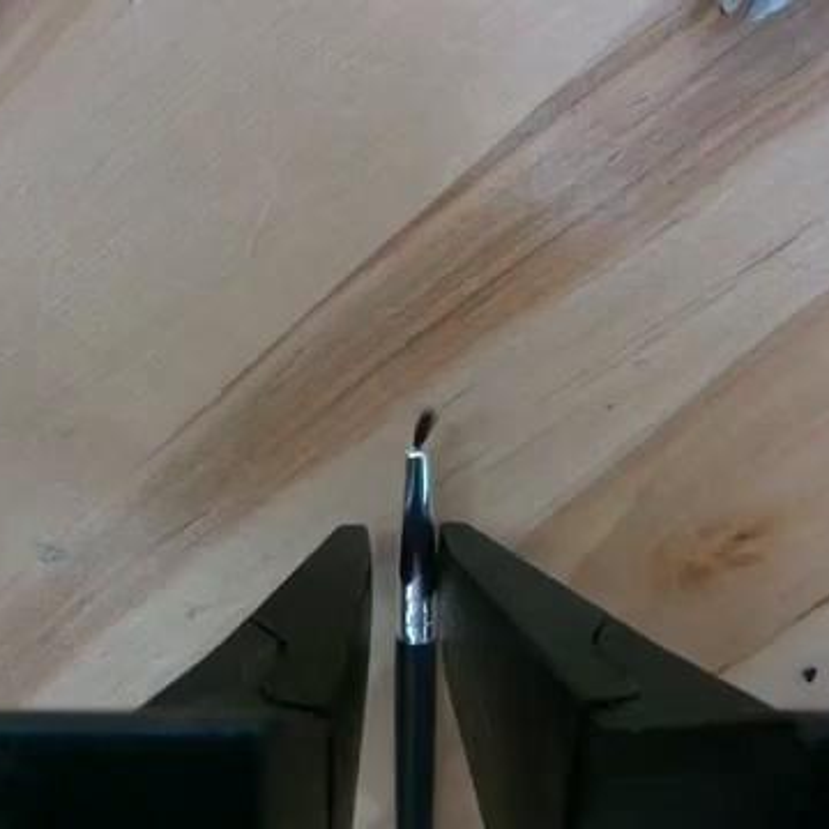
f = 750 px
1. Robot, how far are your fingertips from the thin dark brush at (415, 574)?
0.2 inches.
